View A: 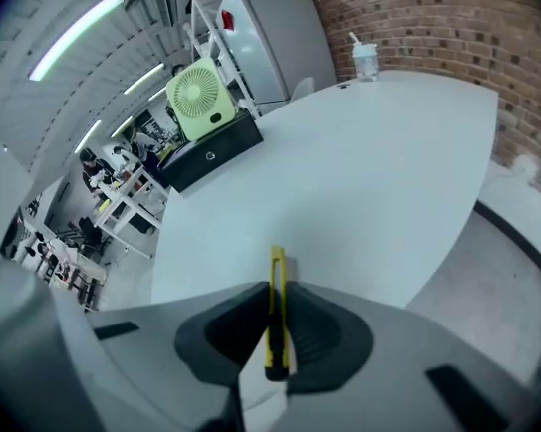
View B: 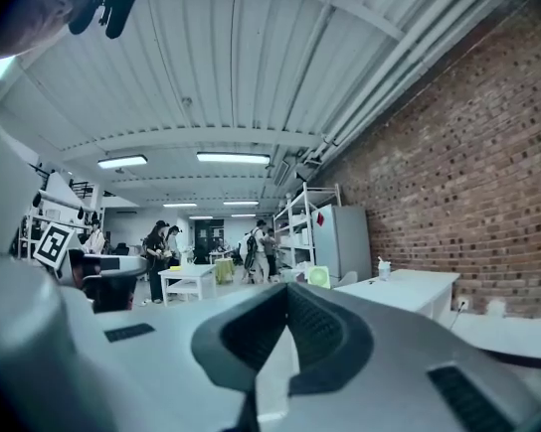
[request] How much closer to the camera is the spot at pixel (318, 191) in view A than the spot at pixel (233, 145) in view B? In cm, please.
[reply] 246.7 centimeters
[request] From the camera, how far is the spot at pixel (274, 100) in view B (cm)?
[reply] 167.8 centimeters
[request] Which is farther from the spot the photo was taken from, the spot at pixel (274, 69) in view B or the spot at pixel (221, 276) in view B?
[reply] the spot at pixel (221, 276) in view B
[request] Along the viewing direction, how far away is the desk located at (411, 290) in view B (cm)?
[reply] 66.1 centimeters
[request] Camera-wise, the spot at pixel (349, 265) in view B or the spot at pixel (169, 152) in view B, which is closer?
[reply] the spot at pixel (349, 265) in view B
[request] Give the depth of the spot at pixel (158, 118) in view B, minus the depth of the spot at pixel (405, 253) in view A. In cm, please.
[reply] 166.3 centimeters
